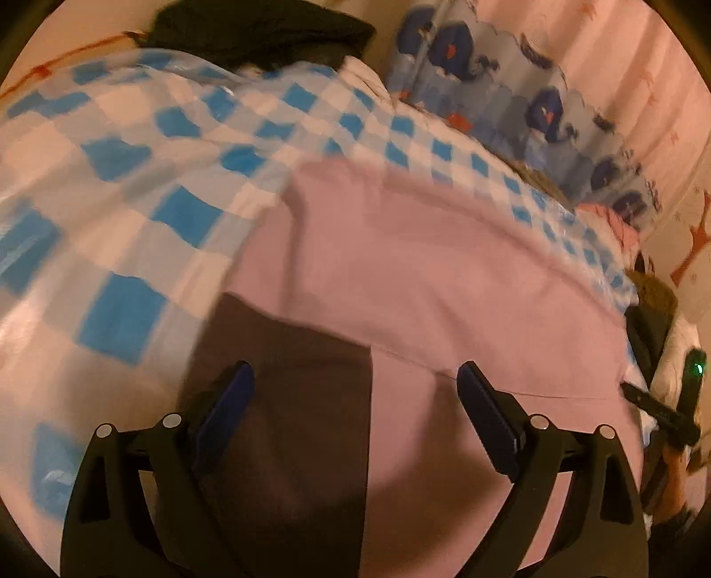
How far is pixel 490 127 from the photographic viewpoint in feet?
2.480

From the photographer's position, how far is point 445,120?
2.533ft

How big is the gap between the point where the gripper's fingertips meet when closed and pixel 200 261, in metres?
0.139

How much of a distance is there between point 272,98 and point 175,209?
274mm

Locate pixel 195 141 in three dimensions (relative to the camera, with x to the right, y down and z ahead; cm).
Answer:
(-16.5, -15.4, 22.1)

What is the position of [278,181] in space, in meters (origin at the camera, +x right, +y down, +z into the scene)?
(-0.083, -0.121, 0.283)

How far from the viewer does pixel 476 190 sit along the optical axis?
1.703ft

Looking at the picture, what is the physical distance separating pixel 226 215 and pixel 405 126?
0.455 metres

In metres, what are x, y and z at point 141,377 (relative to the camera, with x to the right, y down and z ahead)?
(-0.121, 0.050, 0.116)

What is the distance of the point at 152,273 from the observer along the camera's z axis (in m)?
0.154

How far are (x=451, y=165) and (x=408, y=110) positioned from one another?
0.178m

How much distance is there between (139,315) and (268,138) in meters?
0.276

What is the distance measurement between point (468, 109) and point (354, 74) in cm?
47.0

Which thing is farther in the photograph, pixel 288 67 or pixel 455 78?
pixel 455 78

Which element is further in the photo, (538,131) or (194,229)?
(538,131)

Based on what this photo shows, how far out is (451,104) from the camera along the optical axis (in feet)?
2.399

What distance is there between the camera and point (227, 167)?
9.62 inches

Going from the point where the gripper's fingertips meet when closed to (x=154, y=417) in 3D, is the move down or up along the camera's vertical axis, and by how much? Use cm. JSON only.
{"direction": "down", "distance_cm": 3.6}

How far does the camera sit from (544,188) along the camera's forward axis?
66.2 centimetres

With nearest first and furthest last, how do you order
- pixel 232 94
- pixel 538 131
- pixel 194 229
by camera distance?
pixel 194 229, pixel 232 94, pixel 538 131

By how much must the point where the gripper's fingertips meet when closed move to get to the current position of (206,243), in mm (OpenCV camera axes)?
(-117, -71, 65)

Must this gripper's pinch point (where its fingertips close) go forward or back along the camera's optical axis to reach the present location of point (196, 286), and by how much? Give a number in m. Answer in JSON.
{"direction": "forward", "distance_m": 0.040}

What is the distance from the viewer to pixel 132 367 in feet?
0.379

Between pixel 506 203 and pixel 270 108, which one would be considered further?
pixel 506 203

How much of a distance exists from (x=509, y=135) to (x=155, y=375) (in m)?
1.084

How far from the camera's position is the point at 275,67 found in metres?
0.414

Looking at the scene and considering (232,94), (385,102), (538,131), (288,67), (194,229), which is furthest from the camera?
(538,131)
